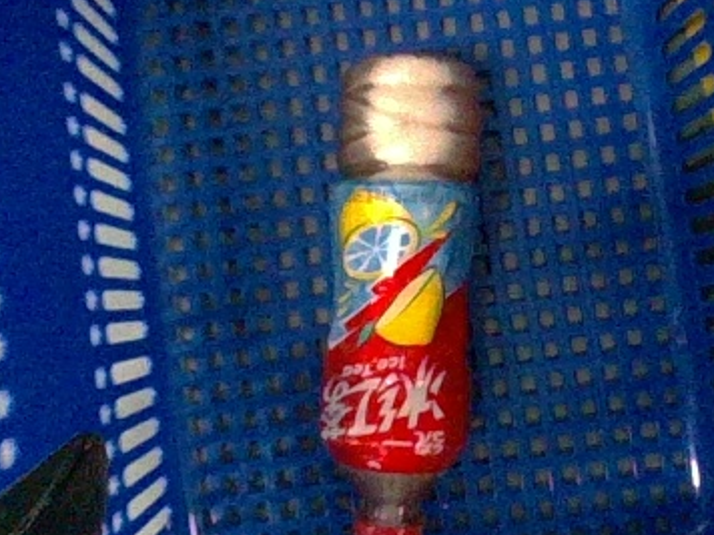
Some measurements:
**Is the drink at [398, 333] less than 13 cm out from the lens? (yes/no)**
no

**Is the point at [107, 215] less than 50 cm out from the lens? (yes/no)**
yes

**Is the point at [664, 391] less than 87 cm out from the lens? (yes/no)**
yes

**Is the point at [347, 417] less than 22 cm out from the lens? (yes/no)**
no

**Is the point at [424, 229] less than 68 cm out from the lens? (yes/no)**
yes

